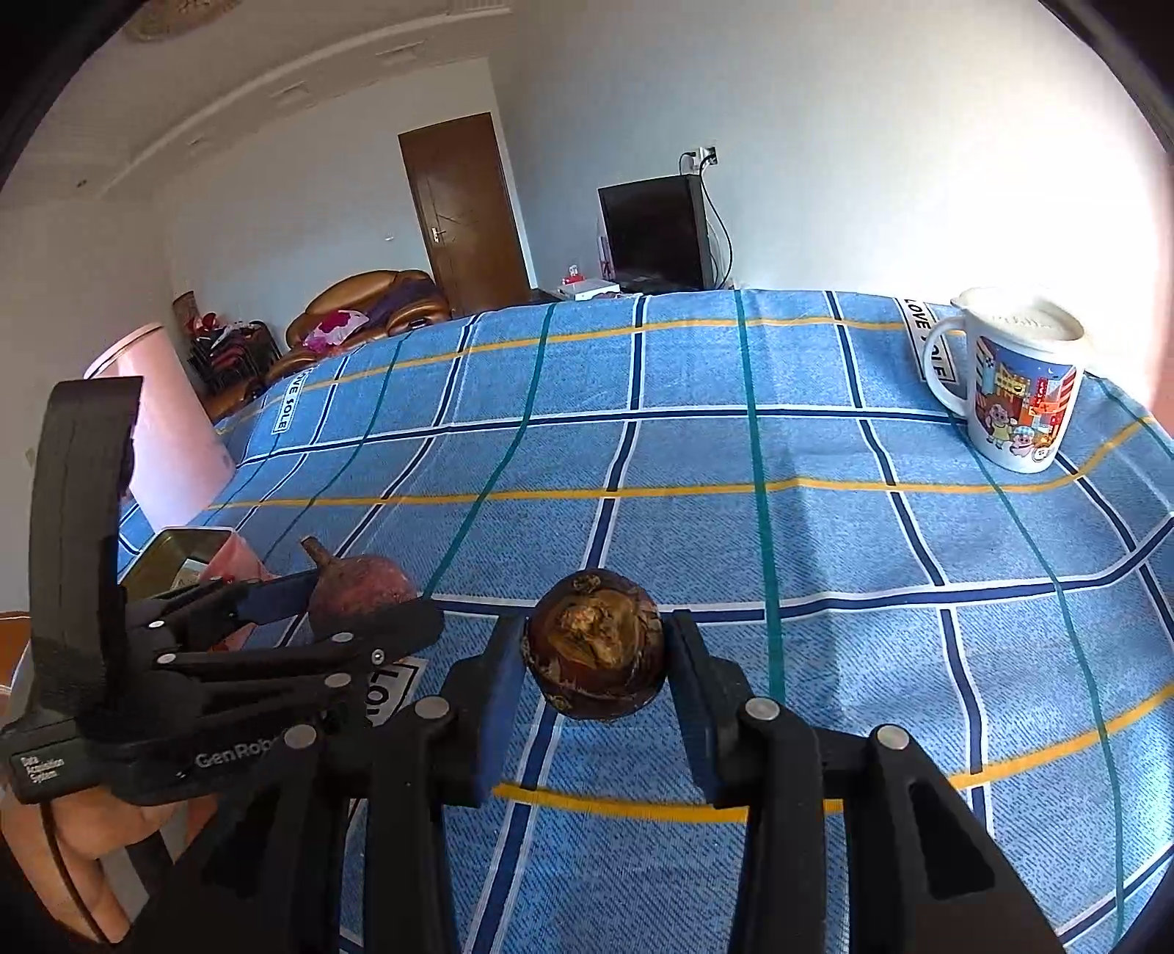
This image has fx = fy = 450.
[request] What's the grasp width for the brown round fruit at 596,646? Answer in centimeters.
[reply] To grasp the brown round fruit at 596,646, the gripper must open about 3.5 centimeters.
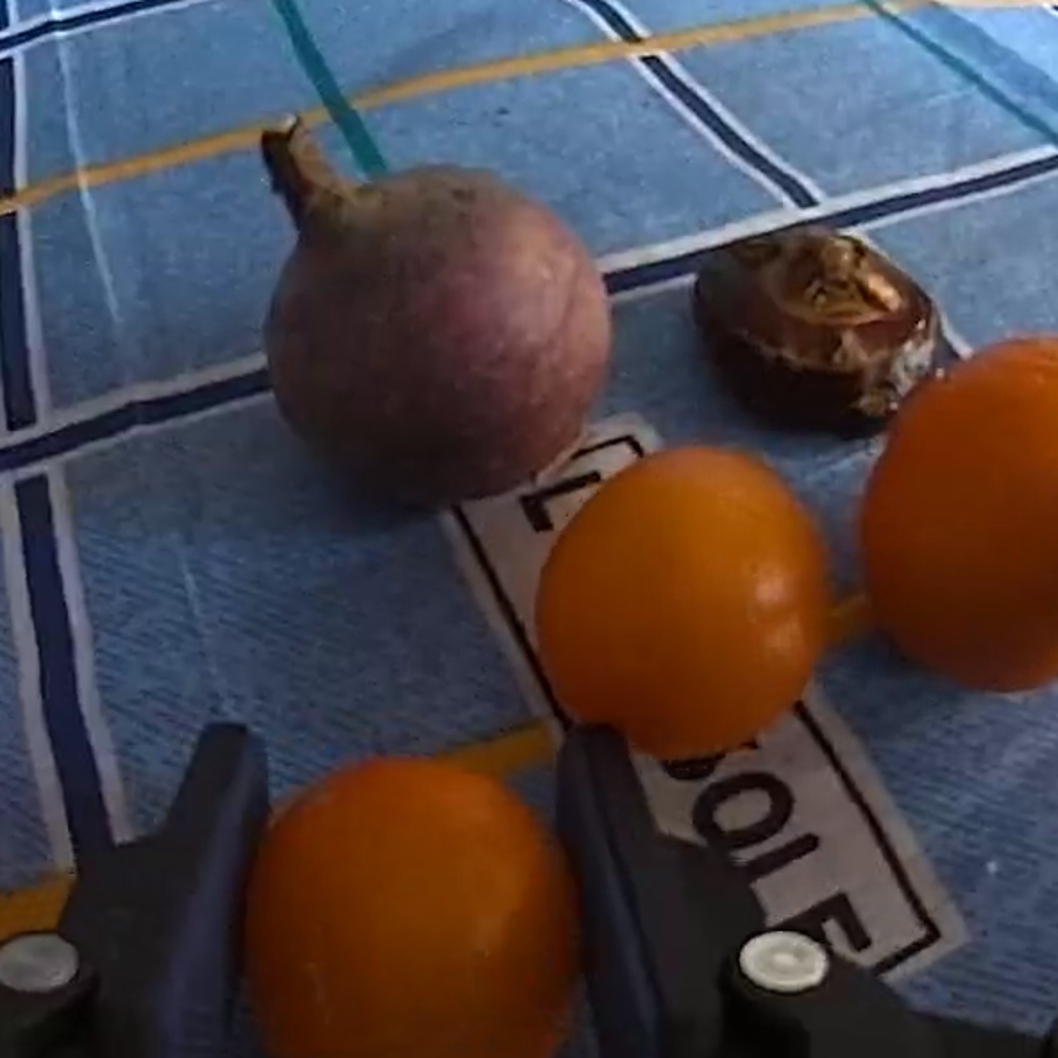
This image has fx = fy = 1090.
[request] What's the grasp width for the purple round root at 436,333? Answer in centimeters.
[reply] To grasp the purple round root at 436,333, the gripper must open about 4.6 centimeters.
